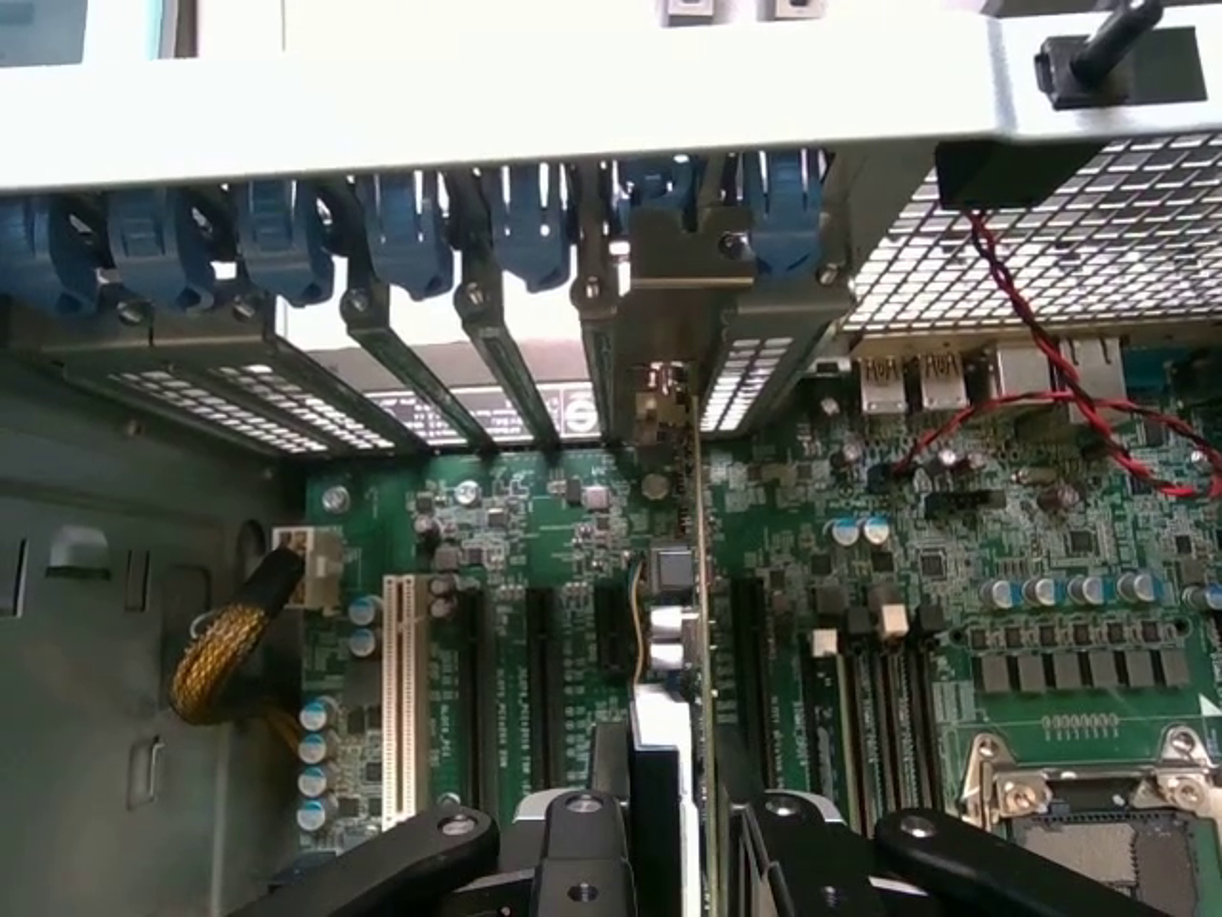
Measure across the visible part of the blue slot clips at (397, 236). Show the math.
Real span ≈ 1.2 cm
Edges: (369, 242), (442, 228)
Apparent span = sqrt((442 - 369)^2 + (242 - 228)^2) = 74 px
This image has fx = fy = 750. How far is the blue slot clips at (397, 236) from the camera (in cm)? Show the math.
Depth = focal length * real span / apparent span = 750 * 1.2 / 74 = 12.2 cm
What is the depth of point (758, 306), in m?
0.130
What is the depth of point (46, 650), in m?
0.141
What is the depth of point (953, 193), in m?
0.110
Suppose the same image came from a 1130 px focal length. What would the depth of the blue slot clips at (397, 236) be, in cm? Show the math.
Depth = focal length * real span / apparent span = 1130 * 1.2 / 74 = 18.3 cm
